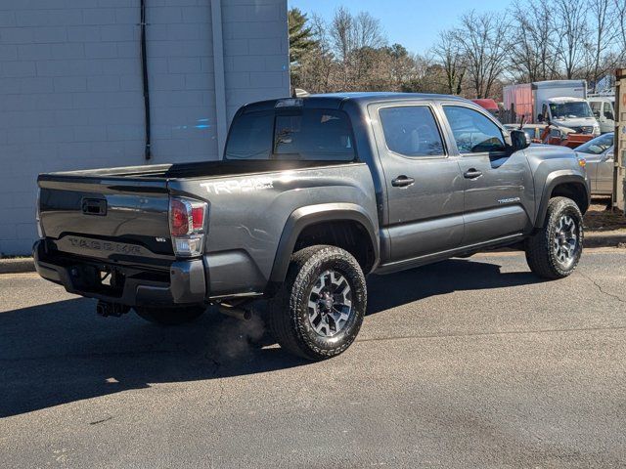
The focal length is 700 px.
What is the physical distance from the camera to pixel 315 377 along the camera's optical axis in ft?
16.1

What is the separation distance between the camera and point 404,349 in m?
5.47

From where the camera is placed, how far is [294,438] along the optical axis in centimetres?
396

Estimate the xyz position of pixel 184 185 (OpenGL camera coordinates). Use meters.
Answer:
(-0.79, 0.30, -4.34)

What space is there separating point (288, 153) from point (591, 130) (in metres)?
21.3

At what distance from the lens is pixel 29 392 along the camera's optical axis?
4.78 m

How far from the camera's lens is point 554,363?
503 cm

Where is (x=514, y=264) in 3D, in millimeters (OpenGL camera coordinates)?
(2414, -358, -8461)

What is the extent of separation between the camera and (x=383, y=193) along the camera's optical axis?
5.57m

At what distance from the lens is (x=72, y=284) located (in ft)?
16.5

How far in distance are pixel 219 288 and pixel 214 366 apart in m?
0.92

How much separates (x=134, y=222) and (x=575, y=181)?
5.04 metres

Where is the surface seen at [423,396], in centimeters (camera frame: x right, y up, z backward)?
(71, -104, -452)

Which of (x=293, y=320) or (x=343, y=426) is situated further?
(x=293, y=320)

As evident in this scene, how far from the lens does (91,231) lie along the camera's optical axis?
16.1ft

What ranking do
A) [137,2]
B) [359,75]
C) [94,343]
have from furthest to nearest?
1. [359,75]
2. [137,2]
3. [94,343]

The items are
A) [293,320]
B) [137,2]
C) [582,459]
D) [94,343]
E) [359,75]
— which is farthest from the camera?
[359,75]

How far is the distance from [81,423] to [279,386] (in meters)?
1.28

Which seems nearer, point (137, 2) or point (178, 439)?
point (178, 439)

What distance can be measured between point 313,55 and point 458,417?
39.9m

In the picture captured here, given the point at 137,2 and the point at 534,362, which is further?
the point at 137,2

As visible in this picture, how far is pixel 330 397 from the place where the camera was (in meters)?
4.54

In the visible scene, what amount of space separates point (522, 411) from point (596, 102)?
2656cm
